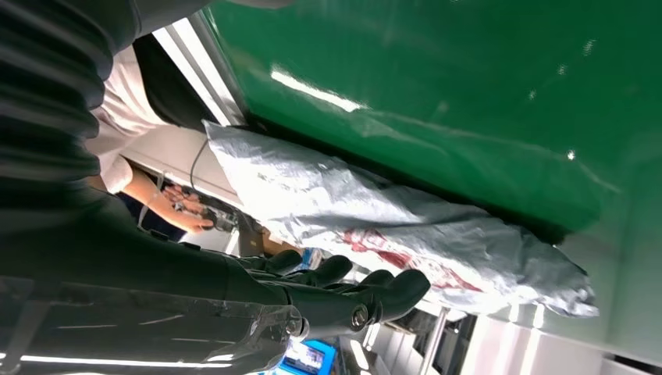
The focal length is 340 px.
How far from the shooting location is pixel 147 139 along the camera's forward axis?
1058 millimetres

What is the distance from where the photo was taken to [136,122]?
30.72 inches

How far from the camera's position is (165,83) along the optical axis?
718mm

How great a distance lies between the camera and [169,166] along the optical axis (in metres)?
1.060

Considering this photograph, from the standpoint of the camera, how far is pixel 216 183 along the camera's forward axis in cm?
106.8

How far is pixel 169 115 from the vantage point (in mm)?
768

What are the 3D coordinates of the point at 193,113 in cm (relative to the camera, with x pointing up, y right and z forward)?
(17.7, -31.2, 76.3)

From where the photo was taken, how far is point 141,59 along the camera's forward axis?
2.263 ft

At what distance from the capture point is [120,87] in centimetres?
70.2

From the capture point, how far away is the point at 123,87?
2.294ft
